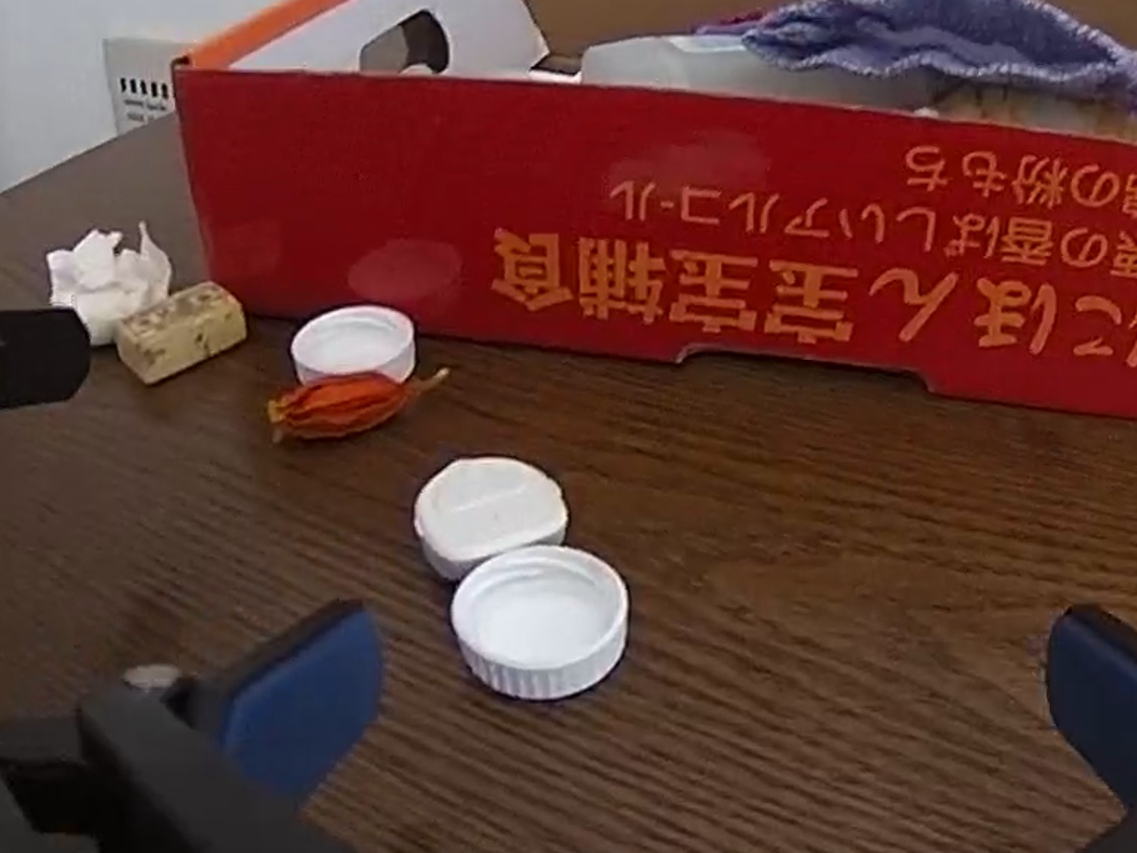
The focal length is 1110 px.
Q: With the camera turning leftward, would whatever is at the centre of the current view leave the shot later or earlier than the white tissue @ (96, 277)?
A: earlier
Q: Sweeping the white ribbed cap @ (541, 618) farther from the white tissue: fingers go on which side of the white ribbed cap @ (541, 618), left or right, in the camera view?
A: left
